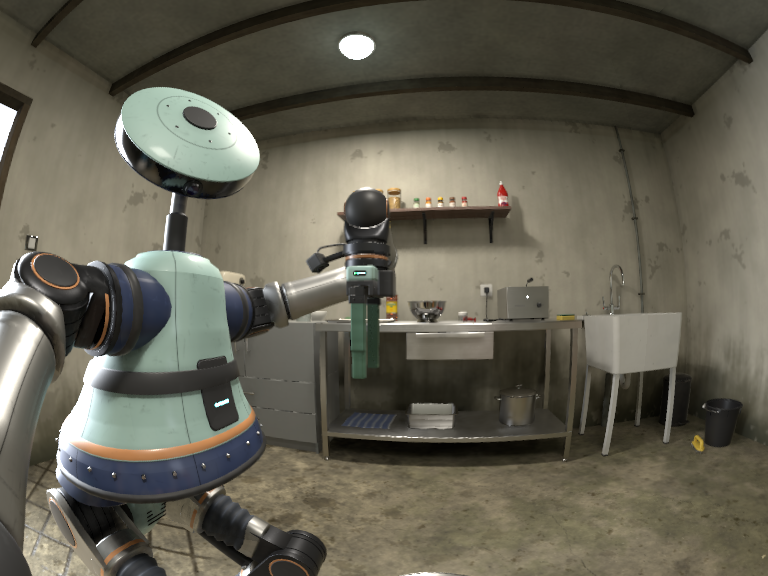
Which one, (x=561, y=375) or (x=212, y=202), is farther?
(x=212, y=202)

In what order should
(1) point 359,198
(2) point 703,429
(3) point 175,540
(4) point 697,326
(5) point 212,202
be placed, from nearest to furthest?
(1) point 359,198 < (3) point 175,540 < (2) point 703,429 < (4) point 697,326 < (5) point 212,202

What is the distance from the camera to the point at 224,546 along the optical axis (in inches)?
21.56

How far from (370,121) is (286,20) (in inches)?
51.00

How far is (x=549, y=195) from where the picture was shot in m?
2.28

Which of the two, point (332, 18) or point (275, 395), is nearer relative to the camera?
point (332, 18)

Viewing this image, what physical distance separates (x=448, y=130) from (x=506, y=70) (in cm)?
74.4

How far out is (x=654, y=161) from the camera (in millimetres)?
2121

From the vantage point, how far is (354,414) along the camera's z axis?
2.21 meters

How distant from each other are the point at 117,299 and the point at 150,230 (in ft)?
7.85

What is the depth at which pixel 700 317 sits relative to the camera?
1815 mm

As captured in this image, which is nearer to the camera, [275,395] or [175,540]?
[175,540]

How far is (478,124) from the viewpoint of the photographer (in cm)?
240.8

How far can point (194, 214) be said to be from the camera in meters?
2.64

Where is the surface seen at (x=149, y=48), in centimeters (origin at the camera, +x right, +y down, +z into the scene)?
(-141.3, -144.3, 131.2)

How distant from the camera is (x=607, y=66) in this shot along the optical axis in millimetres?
1513

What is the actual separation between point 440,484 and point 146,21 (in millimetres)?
2984

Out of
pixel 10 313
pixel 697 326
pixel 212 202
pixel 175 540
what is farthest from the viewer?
pixel 212 202

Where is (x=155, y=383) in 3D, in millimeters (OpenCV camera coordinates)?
(-288, 121, 346)

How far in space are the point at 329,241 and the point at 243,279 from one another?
2.395ft

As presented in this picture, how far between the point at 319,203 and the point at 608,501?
271.0 cm

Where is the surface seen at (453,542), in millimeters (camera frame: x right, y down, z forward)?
(269, 986, 1027)

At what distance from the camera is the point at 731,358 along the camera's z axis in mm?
1414
